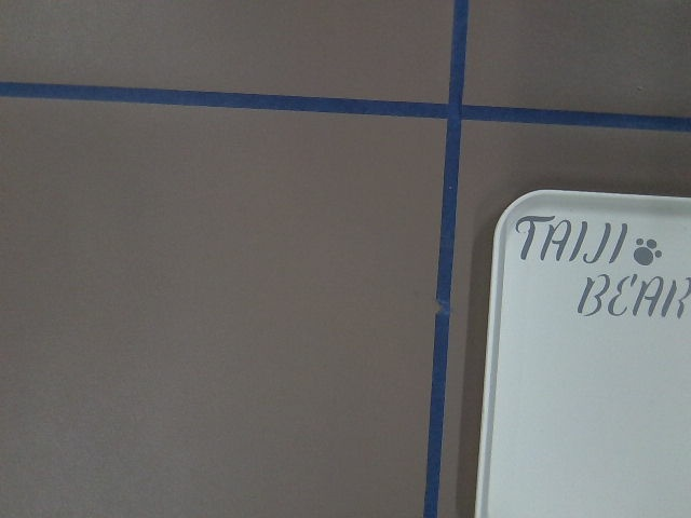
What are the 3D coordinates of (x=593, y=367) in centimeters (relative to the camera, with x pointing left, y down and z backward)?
(-17.5, 7.5, -35.5)

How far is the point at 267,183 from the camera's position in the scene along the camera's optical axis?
13.71 inches

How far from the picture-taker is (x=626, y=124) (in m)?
0.346

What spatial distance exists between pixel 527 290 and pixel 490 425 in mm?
99

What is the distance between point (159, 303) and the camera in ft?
1.159

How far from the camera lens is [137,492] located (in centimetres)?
36.1

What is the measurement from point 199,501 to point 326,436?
0.104 meters

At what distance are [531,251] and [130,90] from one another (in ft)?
0.980

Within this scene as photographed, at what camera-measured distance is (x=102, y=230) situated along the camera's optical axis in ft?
1.148

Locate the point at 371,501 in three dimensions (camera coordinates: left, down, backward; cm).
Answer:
(-1.9, 17.3, -36.2)

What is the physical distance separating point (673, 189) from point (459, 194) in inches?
5.88

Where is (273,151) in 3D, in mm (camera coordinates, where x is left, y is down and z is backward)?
(50, -76, -347)

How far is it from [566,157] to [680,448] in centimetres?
22.5

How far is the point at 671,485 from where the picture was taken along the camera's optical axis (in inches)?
14.16

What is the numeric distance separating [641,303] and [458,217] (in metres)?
0.143

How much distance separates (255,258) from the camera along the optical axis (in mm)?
352

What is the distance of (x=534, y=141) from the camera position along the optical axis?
34.7cm

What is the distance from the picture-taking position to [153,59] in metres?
0.343
